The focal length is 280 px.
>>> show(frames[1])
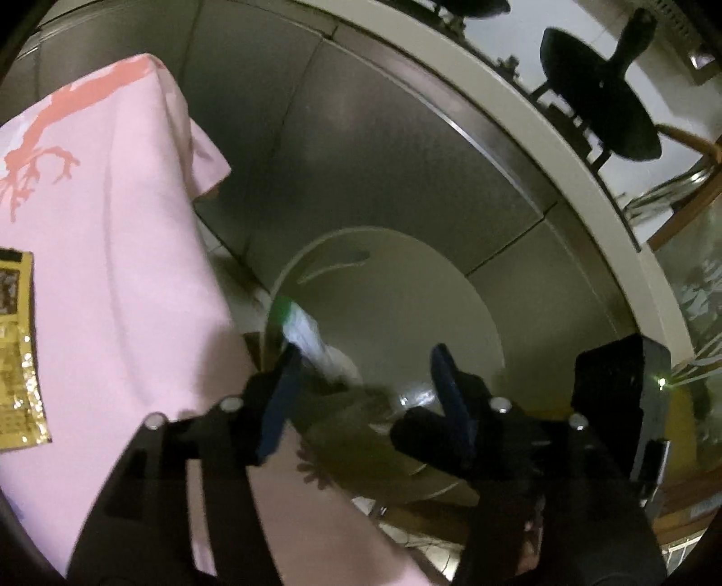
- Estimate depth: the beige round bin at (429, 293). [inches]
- About 10.6 in.
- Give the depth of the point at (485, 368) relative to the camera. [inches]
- Around 9.2 in.
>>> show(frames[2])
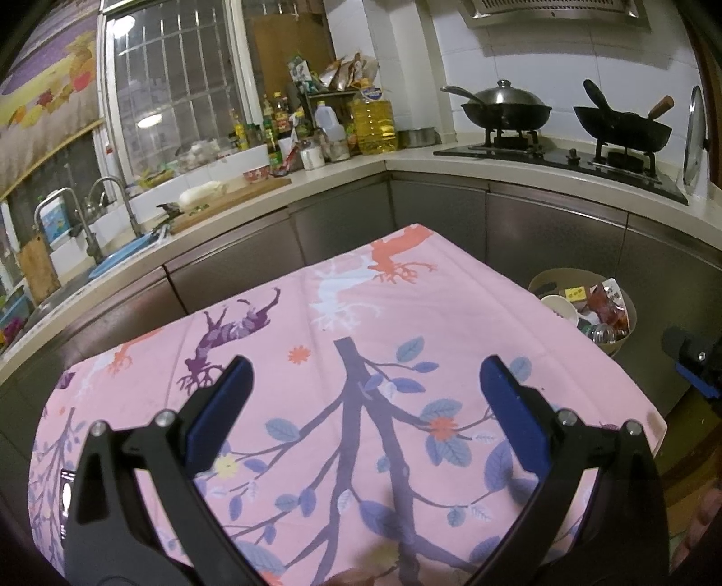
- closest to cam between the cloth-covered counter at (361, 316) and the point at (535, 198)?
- The cloth-covered counter at (361, 316) sits closer.
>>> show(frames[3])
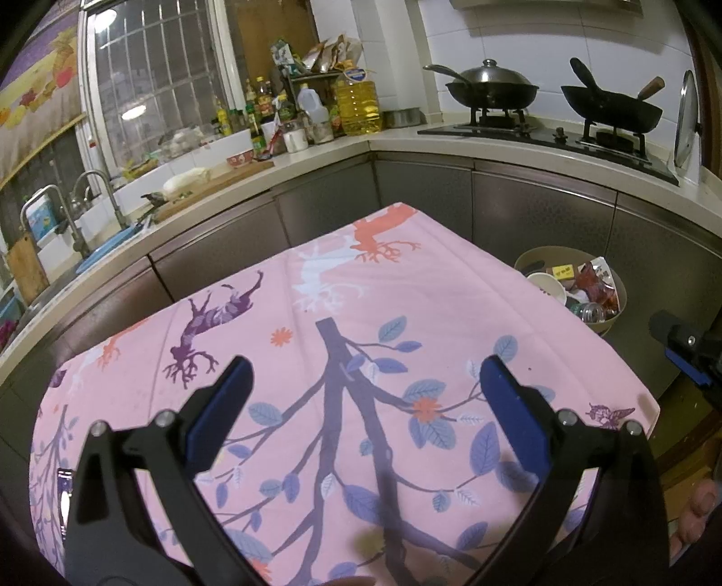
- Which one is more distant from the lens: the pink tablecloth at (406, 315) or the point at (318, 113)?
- That's the point at (318, 113).
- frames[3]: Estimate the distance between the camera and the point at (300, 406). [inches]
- Somewhere near 10.3 in.
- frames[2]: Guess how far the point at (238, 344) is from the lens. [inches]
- About 15.2 in.
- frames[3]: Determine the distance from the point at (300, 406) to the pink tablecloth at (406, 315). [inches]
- 6.5 in or so.
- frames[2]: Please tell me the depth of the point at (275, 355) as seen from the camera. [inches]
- 13.9 in or so.
